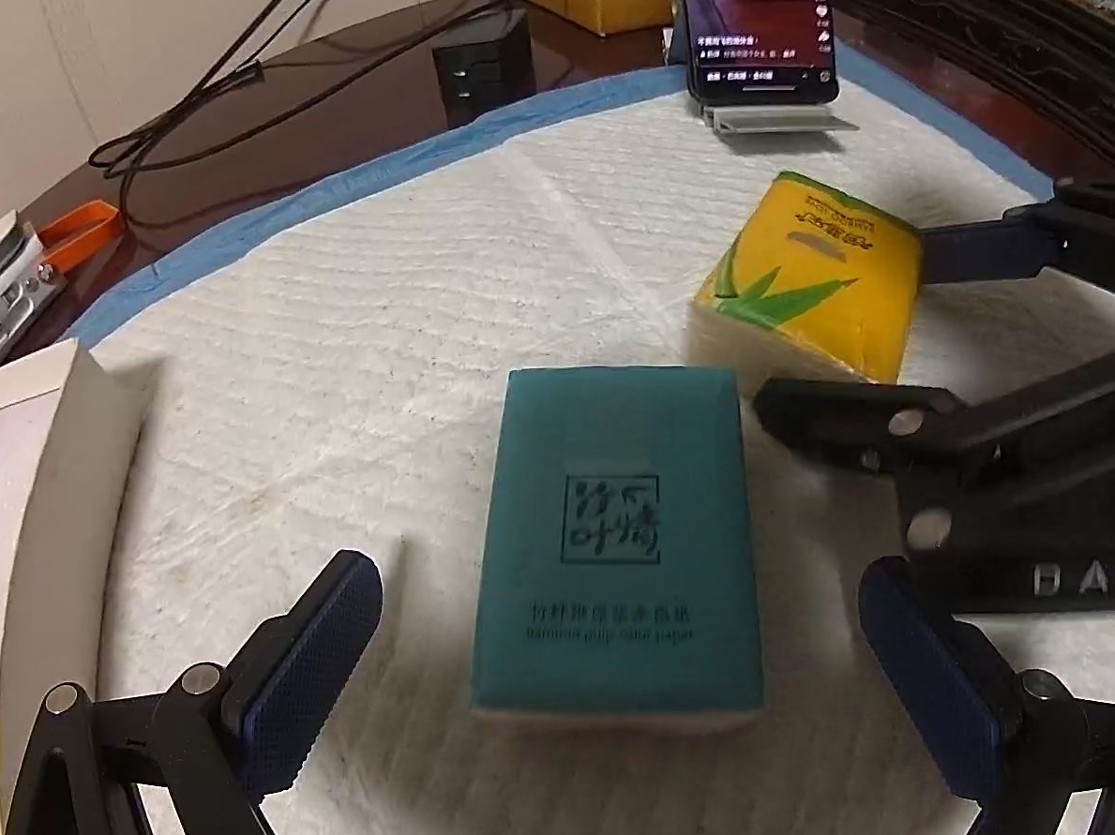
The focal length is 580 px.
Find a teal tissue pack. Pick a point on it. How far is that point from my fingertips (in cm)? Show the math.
Where the fingertips would meet: at (617, 554), depth ≈ 13.1 cm
Teal tissue pack: at (616, 541), depth ≈ 10.0 cm
Forward = object depth − fingertip depth = 10.0 − 13.1 = -3.1 cm
Right of the fingertips ≈ 0.0 cm
Down from the fingertips ≈ -1.1 cm
Total distance = √(forward² + right² + down²) = √((-3.1)² + 0.0² + (-1.1)²) = 3.3 cm
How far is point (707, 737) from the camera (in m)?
0.102
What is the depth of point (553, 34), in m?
0.342
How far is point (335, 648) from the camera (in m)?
0.086
